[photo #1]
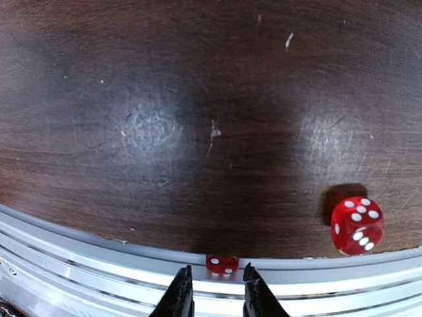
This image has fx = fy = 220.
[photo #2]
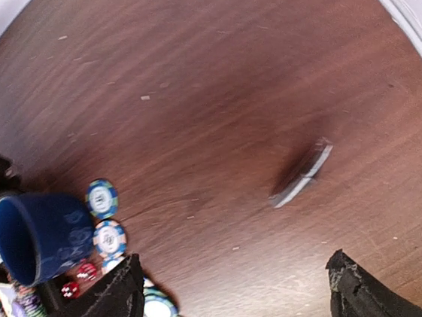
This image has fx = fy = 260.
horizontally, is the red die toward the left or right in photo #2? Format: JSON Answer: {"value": "left"}
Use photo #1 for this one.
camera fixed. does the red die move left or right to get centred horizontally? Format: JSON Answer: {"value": "left"}
